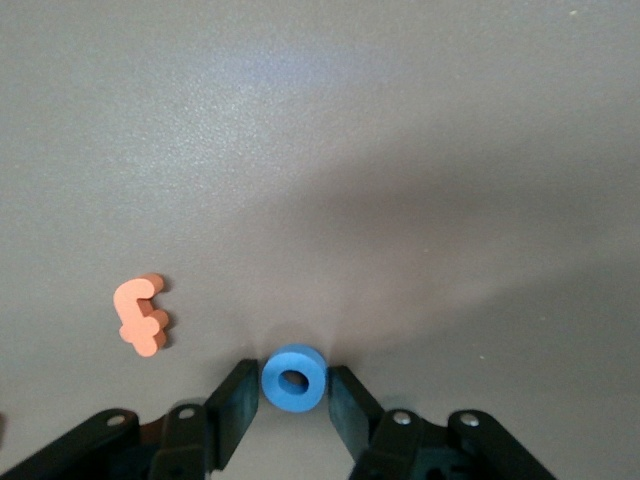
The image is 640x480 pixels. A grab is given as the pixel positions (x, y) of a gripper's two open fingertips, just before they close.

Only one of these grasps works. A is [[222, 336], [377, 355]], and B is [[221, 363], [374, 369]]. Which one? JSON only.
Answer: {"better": "B", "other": "slips"}

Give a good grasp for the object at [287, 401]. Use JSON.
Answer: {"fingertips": [[241, 371], [353, 377]]}

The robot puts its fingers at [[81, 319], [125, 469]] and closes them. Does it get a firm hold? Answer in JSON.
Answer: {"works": false, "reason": "misses"}

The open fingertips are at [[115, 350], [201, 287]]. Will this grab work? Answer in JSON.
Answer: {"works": true}

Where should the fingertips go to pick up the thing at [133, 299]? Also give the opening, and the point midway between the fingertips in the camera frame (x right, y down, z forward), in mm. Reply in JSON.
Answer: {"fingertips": [[101, 312], [193, 312]], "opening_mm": 38, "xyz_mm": [-69, 28, 151]}

